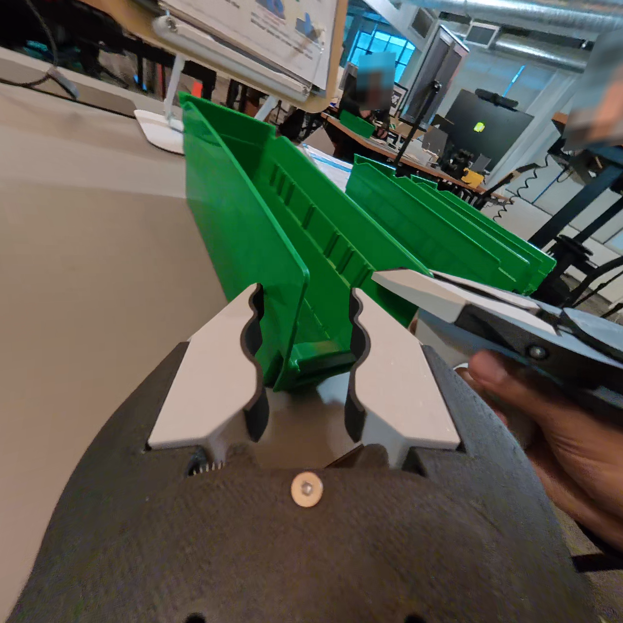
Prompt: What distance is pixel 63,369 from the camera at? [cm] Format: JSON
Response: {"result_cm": 14.2}

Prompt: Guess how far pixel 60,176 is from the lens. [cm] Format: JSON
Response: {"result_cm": 25.6}

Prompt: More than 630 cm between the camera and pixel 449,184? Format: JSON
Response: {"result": false}

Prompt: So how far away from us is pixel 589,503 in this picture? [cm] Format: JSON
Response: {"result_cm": 13.3}

